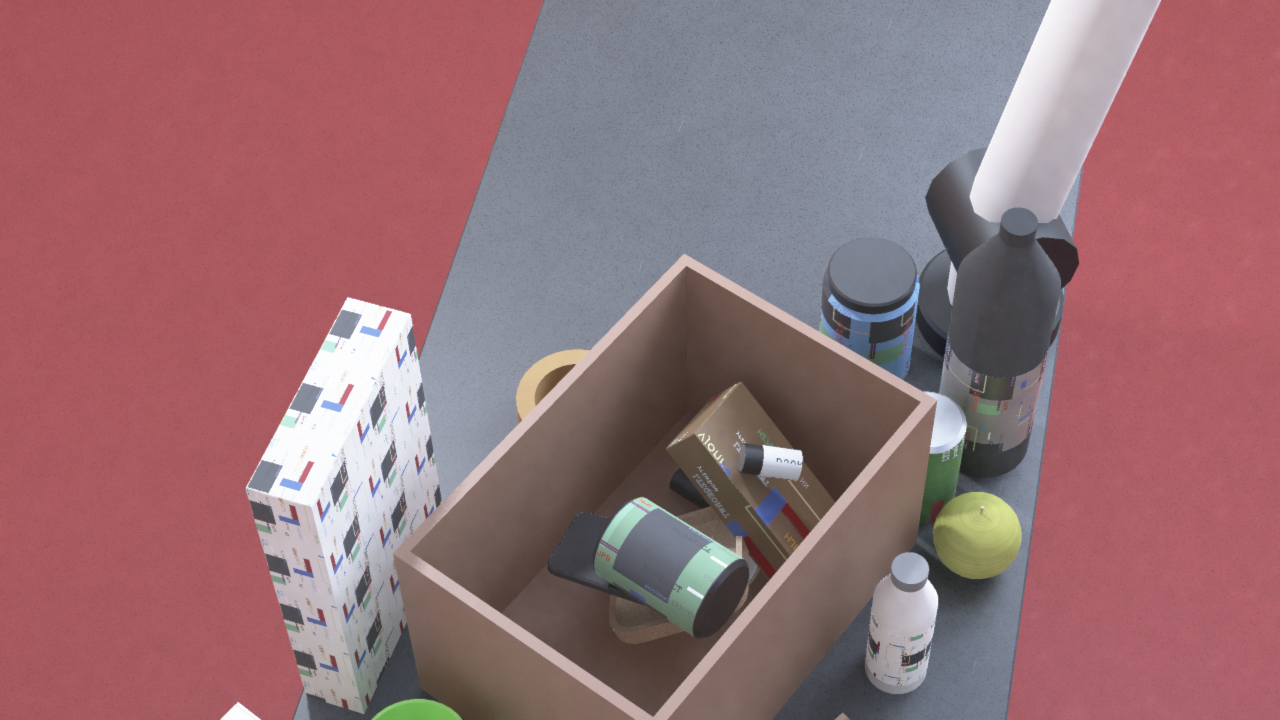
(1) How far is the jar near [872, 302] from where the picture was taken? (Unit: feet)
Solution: approx. 6.5 feet
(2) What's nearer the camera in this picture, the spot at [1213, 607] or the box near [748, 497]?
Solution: the box near [748, 497]
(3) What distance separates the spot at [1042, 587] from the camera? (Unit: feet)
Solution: approx. 9.9 feet
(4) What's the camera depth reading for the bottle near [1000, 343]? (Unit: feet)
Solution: approx. 6.2 feet
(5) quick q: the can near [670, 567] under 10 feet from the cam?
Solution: yep
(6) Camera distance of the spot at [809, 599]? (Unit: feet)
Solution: approx. 5.9 feet
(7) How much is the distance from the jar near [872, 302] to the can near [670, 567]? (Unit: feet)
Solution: approx. 1.2 feet
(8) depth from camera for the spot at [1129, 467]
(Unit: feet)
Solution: approx. 10.3 feet
